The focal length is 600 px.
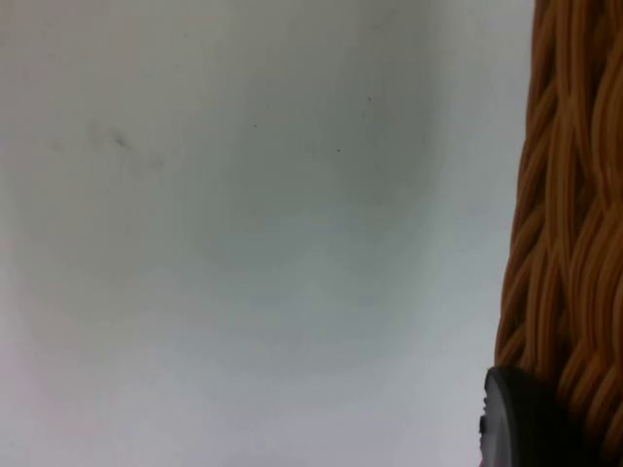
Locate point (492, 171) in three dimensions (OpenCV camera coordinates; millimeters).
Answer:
(108, -44, 367)

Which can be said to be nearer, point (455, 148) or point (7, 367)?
point (7, 367)

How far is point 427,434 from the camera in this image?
0.38 metres

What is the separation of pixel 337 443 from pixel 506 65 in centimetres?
24.3

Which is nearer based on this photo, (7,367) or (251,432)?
(7,367)

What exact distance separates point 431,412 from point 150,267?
0.657 ft

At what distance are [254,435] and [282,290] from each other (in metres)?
0.08

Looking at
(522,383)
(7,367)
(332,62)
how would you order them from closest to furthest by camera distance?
(522,383) → (7,367) → (332,62)

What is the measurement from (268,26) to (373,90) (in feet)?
0.22

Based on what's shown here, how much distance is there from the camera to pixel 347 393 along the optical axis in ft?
1.12

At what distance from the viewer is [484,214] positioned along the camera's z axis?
1.213 feet

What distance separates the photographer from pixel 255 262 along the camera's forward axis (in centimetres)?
30.0

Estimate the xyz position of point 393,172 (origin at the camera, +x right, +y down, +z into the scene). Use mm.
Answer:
(44, -40, 332)

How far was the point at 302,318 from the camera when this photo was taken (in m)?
0.32

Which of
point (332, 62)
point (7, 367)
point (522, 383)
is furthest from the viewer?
point (332, 62)

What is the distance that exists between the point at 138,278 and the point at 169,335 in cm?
3.2

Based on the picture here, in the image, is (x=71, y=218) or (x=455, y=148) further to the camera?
(x=455, y=148)

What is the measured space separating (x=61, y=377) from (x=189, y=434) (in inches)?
2.73

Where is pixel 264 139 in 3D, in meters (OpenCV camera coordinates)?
(-0.025, -0.051, 0.291)

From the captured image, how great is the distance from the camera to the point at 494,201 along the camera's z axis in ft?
1.22

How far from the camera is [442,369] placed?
37.3 cm

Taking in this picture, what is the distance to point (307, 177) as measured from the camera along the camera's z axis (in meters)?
0.31

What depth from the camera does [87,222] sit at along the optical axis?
0.844 feet
